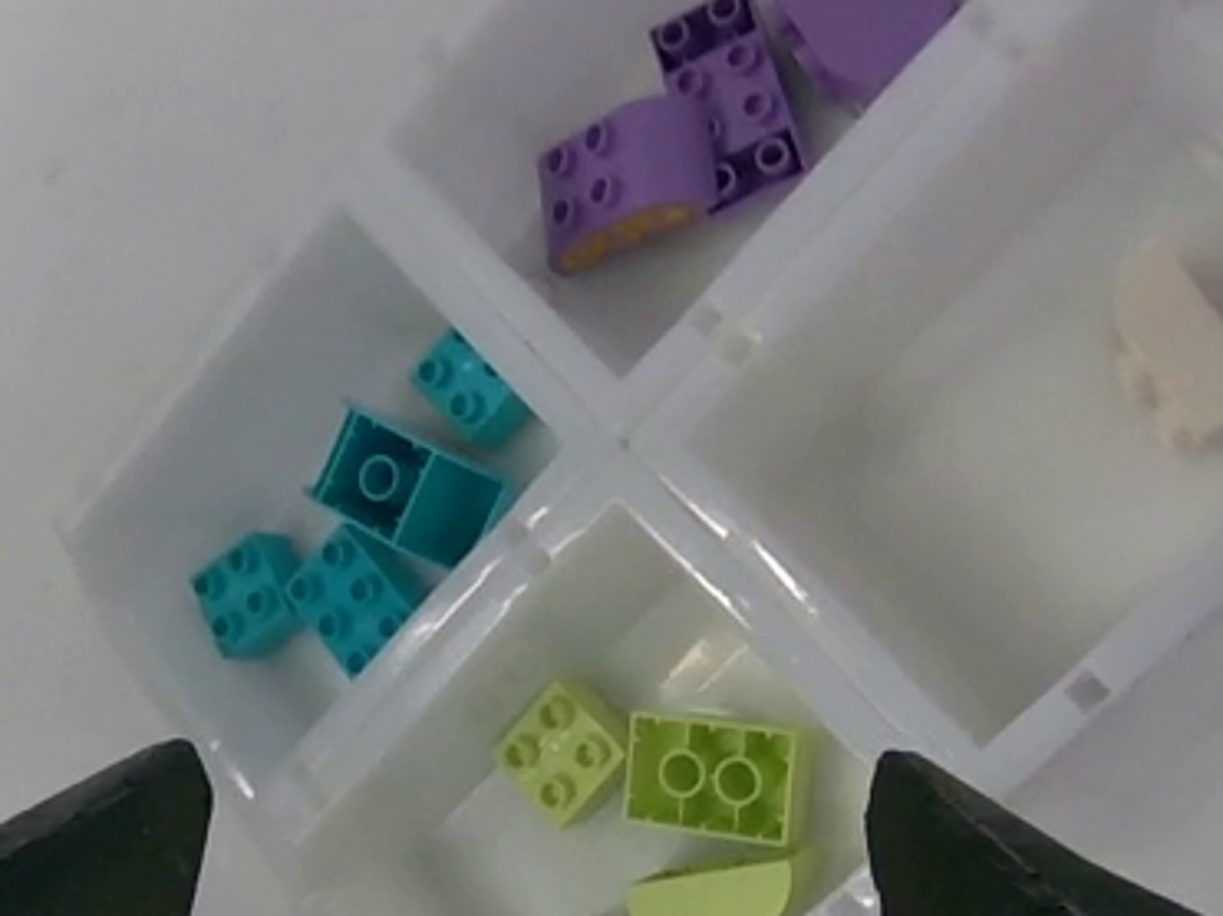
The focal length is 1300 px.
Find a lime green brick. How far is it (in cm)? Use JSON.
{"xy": [707, 775], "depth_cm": 36.0}
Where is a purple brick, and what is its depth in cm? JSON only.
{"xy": [627, 179], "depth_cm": 36.0}
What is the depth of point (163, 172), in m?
0.472
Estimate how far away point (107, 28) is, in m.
0.487
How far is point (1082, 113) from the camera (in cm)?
31.7
